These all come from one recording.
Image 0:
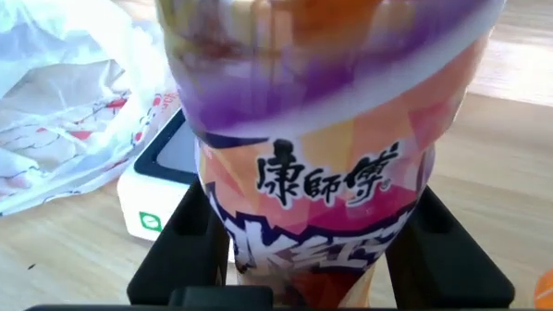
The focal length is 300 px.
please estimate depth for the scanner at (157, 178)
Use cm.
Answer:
21.4 centimeters
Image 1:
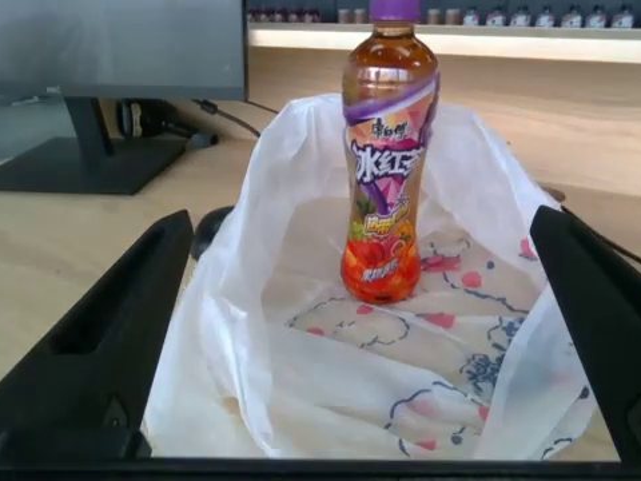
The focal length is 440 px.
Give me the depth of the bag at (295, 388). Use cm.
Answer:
26.4 centimeters
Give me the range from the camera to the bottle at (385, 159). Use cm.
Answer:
28.8 centimeters
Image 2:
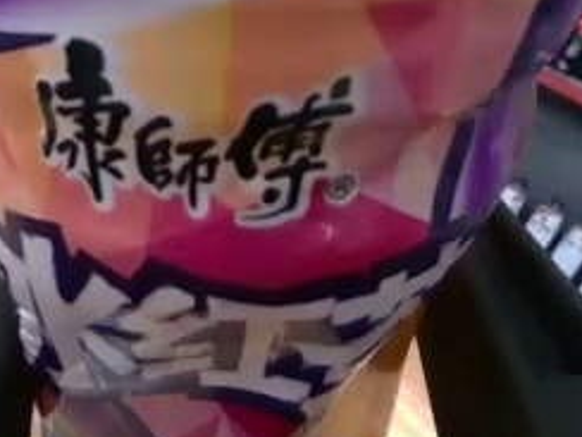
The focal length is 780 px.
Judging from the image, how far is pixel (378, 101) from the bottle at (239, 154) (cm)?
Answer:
1.2 centimeters
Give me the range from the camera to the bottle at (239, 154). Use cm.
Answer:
6.3 centimeters
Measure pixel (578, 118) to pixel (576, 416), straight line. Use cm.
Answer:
188.5 centimeters
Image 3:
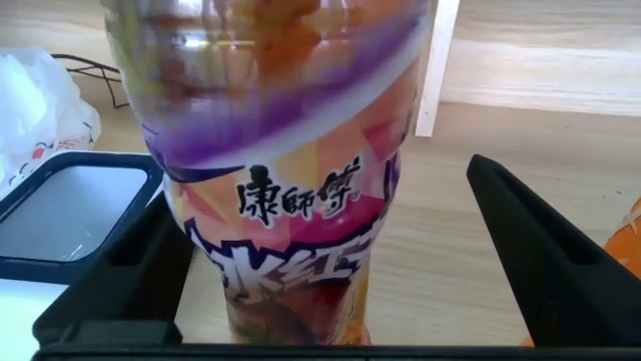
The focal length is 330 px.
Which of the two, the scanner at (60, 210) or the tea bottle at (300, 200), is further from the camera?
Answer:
the scanner
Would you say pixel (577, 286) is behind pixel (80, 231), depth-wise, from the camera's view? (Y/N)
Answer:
N
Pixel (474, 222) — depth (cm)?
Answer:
25.4 centimeters
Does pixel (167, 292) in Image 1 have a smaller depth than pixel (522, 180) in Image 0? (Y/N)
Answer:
Y
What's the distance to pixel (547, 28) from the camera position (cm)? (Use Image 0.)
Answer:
36.5 centimeters
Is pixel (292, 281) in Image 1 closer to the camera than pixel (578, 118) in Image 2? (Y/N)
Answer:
Y
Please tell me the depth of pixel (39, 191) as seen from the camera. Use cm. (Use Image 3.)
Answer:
19.6 centimeters
